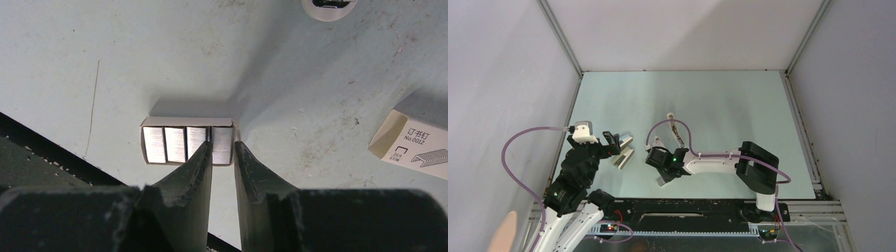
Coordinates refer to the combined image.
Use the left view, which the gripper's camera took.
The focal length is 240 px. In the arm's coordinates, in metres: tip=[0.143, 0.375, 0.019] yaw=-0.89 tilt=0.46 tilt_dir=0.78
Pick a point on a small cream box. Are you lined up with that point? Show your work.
Small cream box: at (419, 148)
Spot straight below the gripper: (221, 145)
Offset right in the picture ≈ 0.118 m
Offset up in the picture ≈ 0.000 m
Picture right, in the arm's axes = (cos(yaw), sin(yaw)) = (cos(-0.89), sin(-0.89)) = (0.629, -0.777)
Picture up, in the arm's axes = (-sin(yaw), cos(yaw)) = (0.777, 0.629)
Move = offset right × picture right + offset up × picture up = 0.118 × (0.629, -0.777) + 0.000 × (0.777, 0.629) = (0.074, -0.092) m
New position = tip + move = (0.143, 0.375) + (0.074, -0.092) = (0.217, 0.283) m
Distance to move = √(0.074² + (-0.092)²) = 0.118 m
Lined up (within 0.02 m)? 0.118 ≥ 0.02, so no
